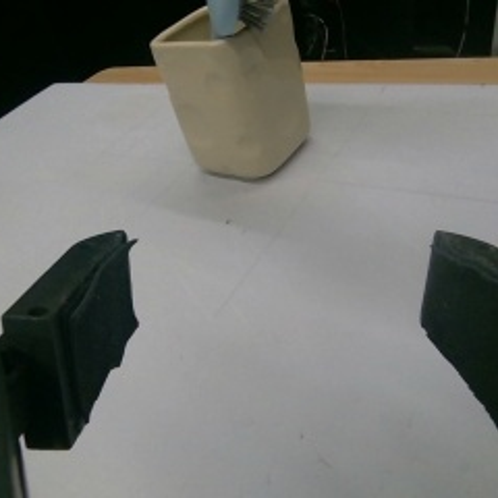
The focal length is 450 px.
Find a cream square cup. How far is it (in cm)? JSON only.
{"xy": [231, 77], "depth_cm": 28.5}
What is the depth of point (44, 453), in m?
0.218
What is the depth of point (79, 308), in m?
0.074
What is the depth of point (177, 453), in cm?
20.1
